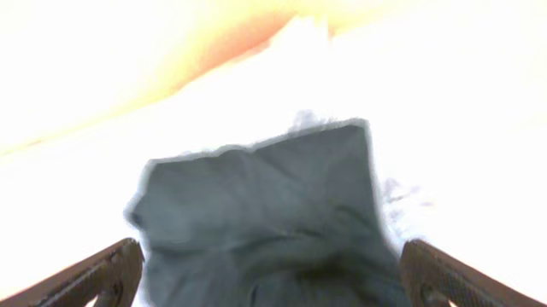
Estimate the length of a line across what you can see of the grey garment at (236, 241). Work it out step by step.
Physical size ≈ 17.5 cm
Opposite edges: (149, 259), (376, 214)
Size in pixels = √((376 − 149)² + (259 − 214)²) = 231 px
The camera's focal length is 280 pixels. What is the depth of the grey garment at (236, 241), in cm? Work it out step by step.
Distance from the camera = focal length × physical size ÷ size in pixels = 280 × 17.5 ÷ 231 = 21.2 cm
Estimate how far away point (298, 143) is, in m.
0.204
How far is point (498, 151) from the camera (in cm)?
29.6
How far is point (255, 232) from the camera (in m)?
0.200
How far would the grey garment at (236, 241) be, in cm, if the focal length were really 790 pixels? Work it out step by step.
Distance from the camera = focal length × physical size ÷ size in pixels = 790 × 17.5 ÷ 231 = 59.8 cm
